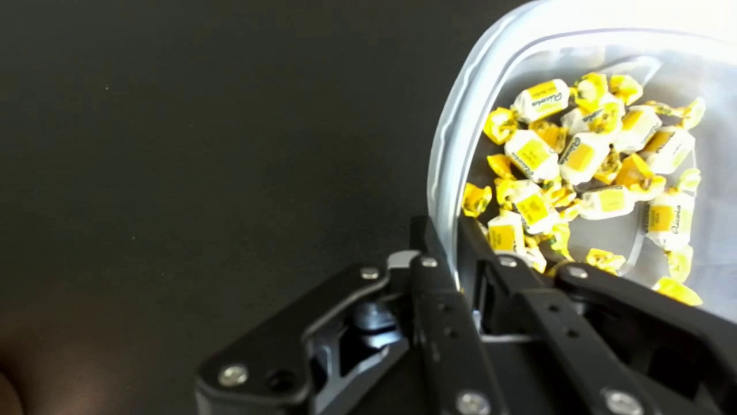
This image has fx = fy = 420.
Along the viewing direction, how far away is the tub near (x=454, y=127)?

6 inches.

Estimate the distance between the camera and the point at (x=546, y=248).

8 inches.

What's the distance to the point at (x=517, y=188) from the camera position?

8 inches.

